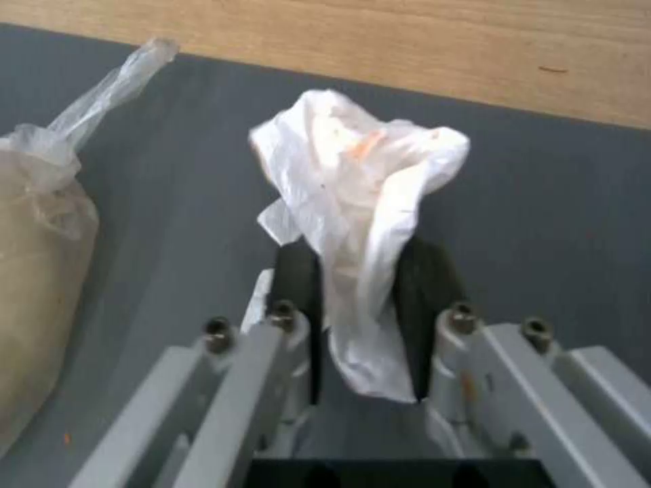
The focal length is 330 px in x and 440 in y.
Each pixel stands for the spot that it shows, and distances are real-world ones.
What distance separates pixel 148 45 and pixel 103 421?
0.436 ft

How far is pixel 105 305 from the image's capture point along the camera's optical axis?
0.12 m

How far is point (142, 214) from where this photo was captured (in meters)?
0.13

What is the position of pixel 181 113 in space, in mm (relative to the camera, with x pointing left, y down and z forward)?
(66, -44, 150)

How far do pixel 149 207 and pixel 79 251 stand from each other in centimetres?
2.7

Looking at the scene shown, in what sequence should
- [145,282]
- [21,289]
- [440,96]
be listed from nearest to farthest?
[21,289] < [145,282] < [440,96]

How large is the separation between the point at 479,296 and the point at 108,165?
0.512ft

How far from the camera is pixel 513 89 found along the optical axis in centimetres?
15.2

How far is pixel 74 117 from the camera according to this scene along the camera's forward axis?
0.14 m

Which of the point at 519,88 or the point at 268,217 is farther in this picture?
the point at 519,88

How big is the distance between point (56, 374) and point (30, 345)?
0.051 feet

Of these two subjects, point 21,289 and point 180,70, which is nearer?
point 21,289

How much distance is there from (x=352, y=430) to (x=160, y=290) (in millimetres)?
79

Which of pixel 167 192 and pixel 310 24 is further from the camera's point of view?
pixel 310 24

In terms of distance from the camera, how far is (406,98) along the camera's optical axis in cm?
15.1

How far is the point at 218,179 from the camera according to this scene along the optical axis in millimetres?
138

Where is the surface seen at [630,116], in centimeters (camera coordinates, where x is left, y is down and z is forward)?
(-13.4, -4.2, 14.5)

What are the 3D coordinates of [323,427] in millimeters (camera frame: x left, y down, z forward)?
(1, 45, 106)

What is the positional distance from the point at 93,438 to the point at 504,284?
0.477 feet

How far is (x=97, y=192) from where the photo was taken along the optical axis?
0.451ft

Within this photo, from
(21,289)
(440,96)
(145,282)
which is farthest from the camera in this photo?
(440,96)

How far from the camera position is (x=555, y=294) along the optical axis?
0.12m

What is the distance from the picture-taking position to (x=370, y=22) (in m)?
0.17
